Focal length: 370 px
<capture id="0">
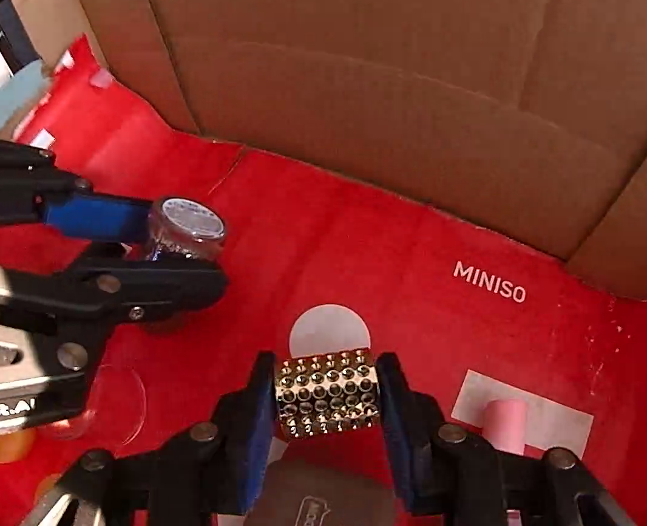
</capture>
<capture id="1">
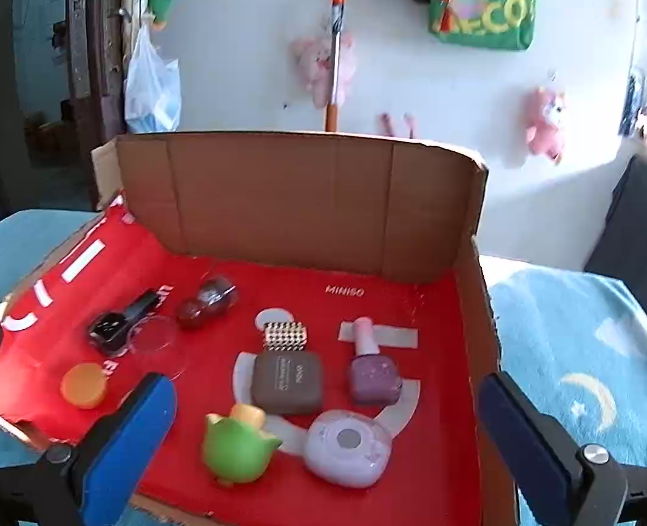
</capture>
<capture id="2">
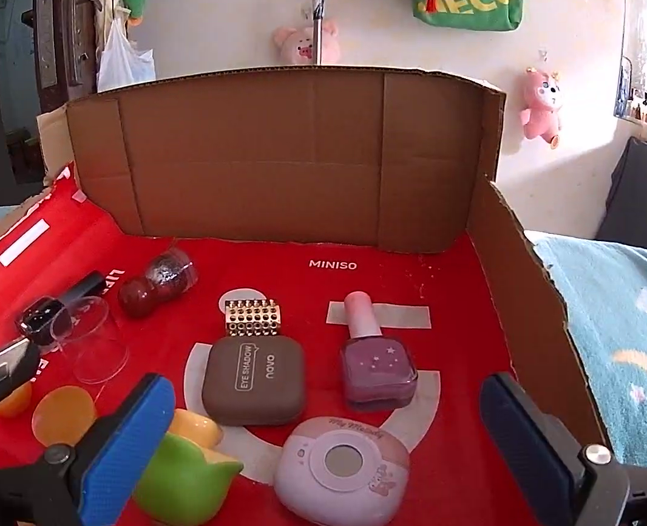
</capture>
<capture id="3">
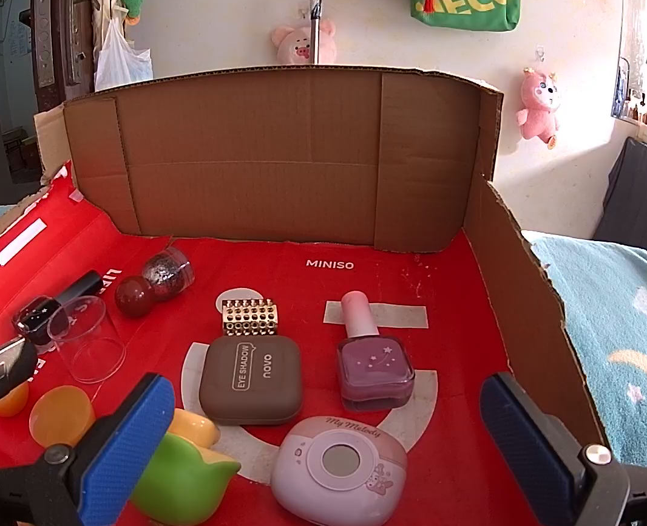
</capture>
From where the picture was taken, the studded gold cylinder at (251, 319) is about 19.2 cm away.
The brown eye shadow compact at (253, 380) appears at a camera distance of 16.0 cm.
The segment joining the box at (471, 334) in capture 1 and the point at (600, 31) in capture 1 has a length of 129.4 cm.
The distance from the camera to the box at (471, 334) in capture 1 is 24.3 cm.
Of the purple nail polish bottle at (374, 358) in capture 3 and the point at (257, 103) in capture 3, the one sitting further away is the point at (257, 103) in capture 3.
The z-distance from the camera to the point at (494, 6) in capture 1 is 75.0 cm.
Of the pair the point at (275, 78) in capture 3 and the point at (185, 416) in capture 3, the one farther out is the point at (275, 78) in capture 3.
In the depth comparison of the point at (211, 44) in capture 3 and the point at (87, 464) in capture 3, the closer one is the point at (87, 464) in capture 3.
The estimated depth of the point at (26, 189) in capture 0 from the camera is 9.9 cm.
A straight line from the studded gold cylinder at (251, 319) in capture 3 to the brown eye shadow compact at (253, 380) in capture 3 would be 4.0 cm long.
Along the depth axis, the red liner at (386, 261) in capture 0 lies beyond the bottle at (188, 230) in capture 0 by 3.8 cm.
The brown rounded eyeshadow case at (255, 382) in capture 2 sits 15.9 cm from the camera.
